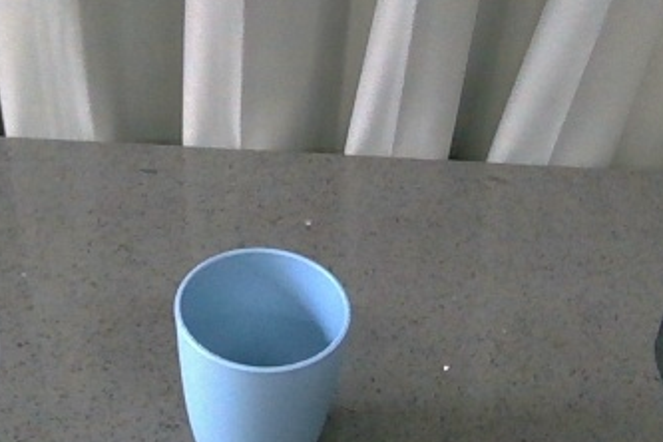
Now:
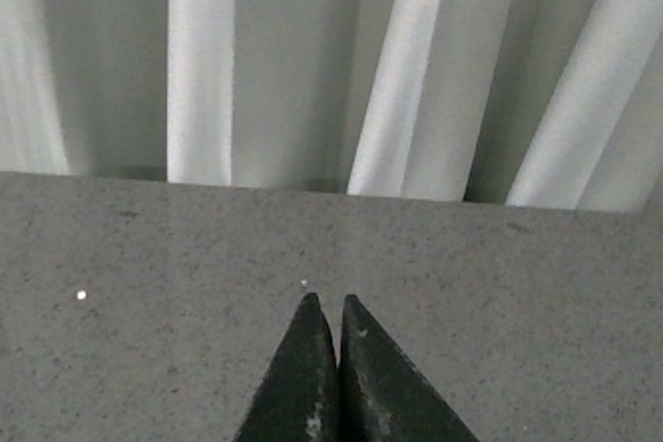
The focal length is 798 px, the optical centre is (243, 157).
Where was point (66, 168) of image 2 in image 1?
[92, 134]
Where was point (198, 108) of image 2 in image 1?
[211, 75]
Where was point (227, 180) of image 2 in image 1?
[237, 142]
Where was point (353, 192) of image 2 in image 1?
[349, 151]
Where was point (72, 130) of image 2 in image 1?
[98, 98]
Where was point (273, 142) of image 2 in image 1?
[278, 107]
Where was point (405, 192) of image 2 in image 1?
[396, 150]
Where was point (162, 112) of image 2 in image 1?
[178, 83]
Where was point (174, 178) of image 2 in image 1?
[189, 141]
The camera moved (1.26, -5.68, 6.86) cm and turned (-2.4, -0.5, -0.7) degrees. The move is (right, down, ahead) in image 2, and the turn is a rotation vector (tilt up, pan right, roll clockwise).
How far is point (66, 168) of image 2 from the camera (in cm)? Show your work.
In image 1: (92, 134)
Lens distortion: small
Without the rotation = (92, 134) rotated by (2.4, 0.5, 0.7) degrees = (99, 99)
Disparity in y = 99 - 168 = -69 px
Pixels from centre = 99 - 157 = -58 px
Depth = (focal length × move down - pixels from centre × move ahead) / disparity = (798 × (-5.68) - (-58) × 6.86) / (-69) = (-4532.64 - (-397.88)) / (-69) = -4134.76 / (-69) = 59.9 cm
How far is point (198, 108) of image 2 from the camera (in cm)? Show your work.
In image 1: (211, 75)
Lens distortion: small
Without the rotation = (211, 75) rotated by (2.4, 0.5, 0.7) degrees = (219, 41)
Disparity in y = 41 - 108 = -67 px
Pixels from centre = 41 - 157 = -116 px
Depth = (focal length × move down - pixels from centre × move ahead) / disparity = (798 × (-5.68) - (-116) × 6.86) / (-67) = (-4532.64 - (-795.76)) / (-67) = -3736.88 / (-67) = 55.8 cm
